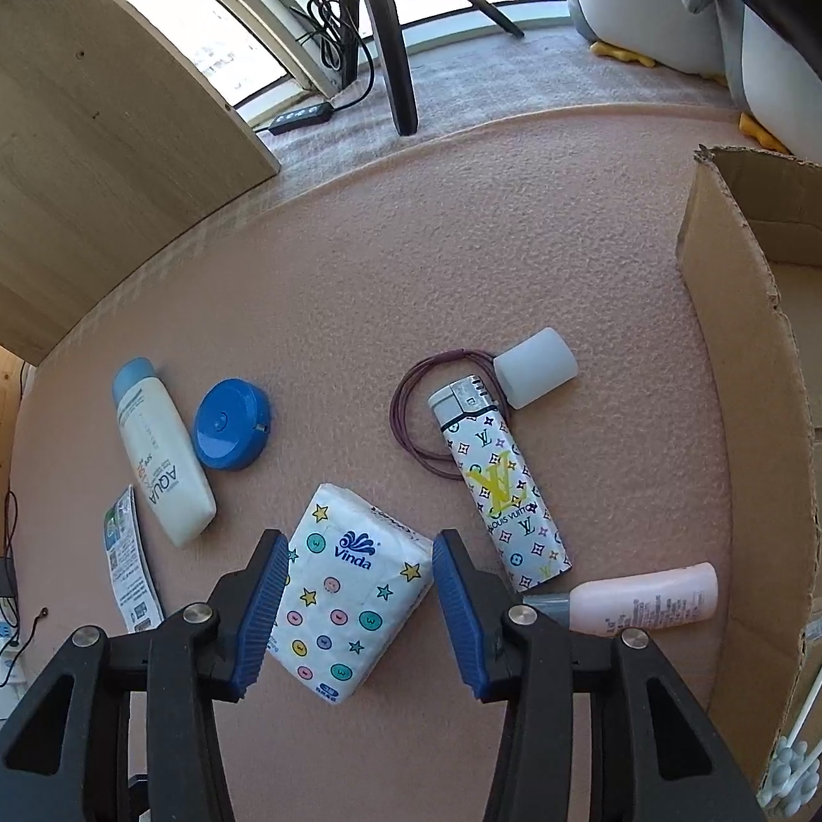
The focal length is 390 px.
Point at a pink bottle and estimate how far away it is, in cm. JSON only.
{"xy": [642, 598], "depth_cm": 9.1}
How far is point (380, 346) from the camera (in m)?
0.176
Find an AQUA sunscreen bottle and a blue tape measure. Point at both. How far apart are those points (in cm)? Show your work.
AQUA sunscreen bottle: at (161, 449), depth ~ 20.2 cm
Blue tape measure: at (231, 424), depth ~ 19.4 cm
Gap in the image plane ~ 4.8 cm
Depth gap = 20.2 - 19.4 = 0.8 cm
Straight-line distance = sqrt(gap in the image plane**2 + depth gap**2) = sqrt(4.8**2 + 0.8**2) = 4.9 cm
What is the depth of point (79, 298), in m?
0.364
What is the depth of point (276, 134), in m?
0.280
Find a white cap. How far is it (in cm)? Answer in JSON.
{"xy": [534, 367], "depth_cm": 13.0}
